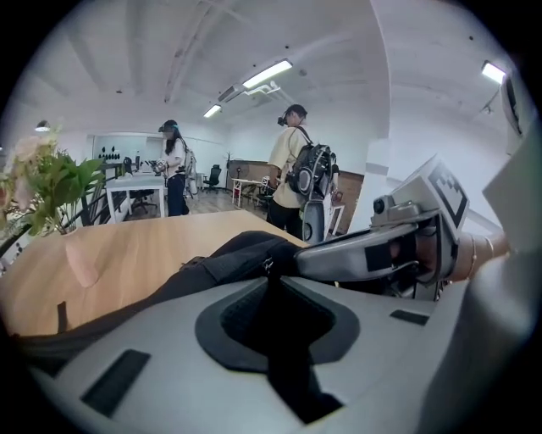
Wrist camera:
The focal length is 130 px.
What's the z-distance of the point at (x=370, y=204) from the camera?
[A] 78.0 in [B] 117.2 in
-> [A]
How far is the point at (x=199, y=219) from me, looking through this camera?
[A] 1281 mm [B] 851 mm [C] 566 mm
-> [C]
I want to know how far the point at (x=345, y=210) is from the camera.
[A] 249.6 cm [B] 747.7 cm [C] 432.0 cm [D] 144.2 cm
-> [A]
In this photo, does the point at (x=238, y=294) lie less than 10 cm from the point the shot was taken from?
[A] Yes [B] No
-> [A]
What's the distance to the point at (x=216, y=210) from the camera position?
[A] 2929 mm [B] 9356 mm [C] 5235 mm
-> [A]
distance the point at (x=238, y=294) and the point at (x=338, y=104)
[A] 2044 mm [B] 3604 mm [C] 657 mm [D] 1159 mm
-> [B]
